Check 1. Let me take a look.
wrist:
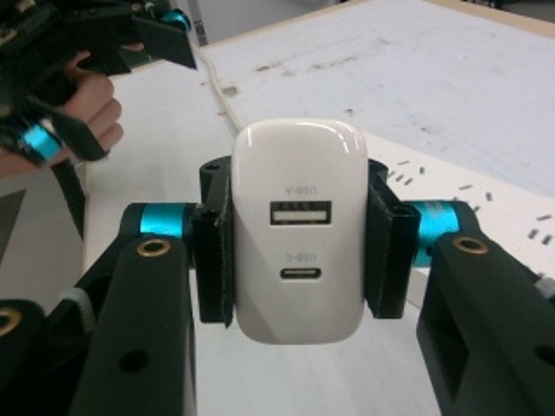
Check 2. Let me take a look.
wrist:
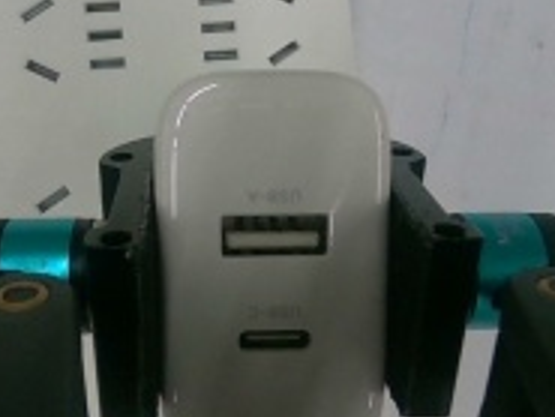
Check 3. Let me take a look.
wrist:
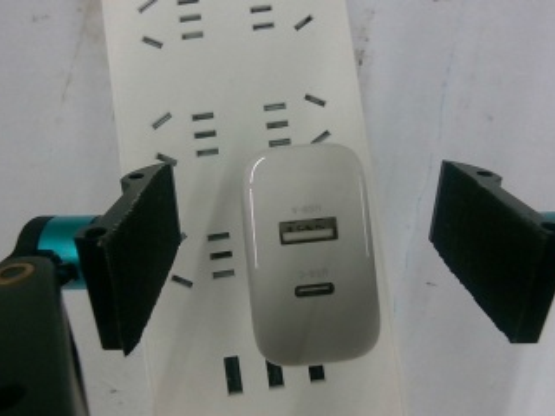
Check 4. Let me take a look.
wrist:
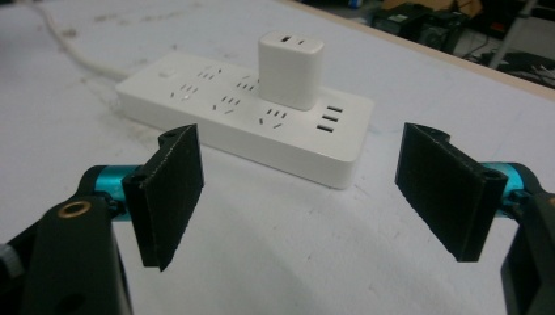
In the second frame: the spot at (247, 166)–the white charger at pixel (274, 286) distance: 0.018 m
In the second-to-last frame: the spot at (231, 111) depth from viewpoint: 0.131 m
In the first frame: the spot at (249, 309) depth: 0.097 m
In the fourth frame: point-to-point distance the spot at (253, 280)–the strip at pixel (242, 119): 0.116 m
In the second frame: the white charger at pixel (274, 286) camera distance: 0.094 m
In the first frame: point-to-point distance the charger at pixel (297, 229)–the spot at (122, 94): 0.492 m
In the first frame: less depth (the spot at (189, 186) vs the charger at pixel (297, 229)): The charger at pixel (297, 229)
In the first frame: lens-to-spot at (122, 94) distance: 0.501 m
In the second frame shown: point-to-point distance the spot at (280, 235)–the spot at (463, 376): 0.114 m
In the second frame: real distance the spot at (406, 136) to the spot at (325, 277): 0.099 m
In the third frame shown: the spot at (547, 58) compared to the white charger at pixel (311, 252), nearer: The white charger at pixel (311, 252)
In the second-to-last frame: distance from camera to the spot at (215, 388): 0.127 m
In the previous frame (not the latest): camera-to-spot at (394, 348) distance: 0.128 m
